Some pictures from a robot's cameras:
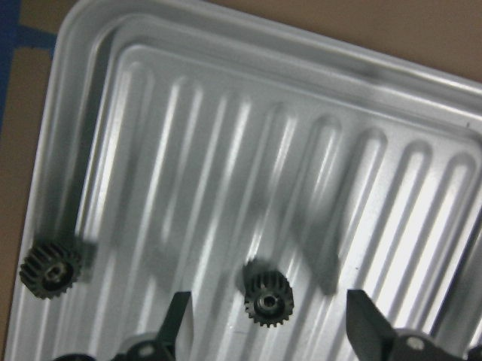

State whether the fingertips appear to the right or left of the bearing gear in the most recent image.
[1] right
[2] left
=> 1
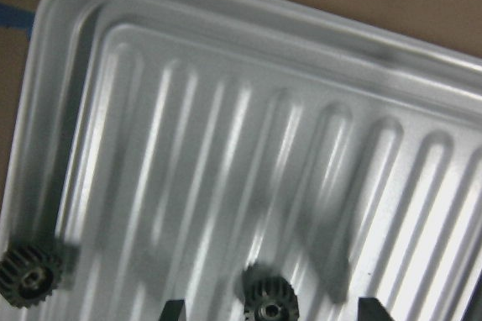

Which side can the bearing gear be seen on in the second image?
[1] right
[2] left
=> 2
